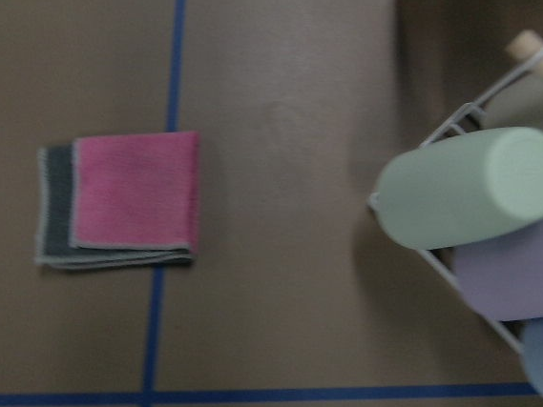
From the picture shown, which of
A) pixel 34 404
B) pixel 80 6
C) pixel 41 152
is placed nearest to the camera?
pixel 34 404

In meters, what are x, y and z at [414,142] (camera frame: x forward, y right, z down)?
(0.415, 0.134, -0.057)

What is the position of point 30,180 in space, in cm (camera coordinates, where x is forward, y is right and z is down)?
(38.9, -21.5, -2.0)

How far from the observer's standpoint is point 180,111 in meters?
0.411

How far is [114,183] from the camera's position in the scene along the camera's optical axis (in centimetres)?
38.0

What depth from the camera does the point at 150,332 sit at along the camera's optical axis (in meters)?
0.370

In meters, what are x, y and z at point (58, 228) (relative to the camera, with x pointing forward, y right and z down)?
(0.377, -0.183, 0.021)

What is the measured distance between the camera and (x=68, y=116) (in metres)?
0.403

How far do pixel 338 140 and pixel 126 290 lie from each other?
232 mm

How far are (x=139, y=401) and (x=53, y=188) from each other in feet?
0.644

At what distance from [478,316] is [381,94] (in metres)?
0.220

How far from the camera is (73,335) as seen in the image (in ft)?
1.202

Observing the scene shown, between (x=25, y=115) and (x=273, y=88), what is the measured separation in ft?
0.757

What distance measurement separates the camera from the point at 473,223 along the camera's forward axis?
0.268 meters

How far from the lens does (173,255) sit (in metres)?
0.381

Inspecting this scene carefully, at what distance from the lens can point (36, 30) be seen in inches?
16.53

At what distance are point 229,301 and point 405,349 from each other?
15.6cm

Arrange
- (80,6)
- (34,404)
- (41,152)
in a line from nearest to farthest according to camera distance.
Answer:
(34,404), (41,152), (80,6)

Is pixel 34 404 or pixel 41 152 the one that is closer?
pixel 34 404

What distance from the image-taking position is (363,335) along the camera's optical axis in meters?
0.378

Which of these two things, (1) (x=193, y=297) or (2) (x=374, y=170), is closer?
(1) (x=193, y=297)

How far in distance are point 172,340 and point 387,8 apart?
37.7 cm
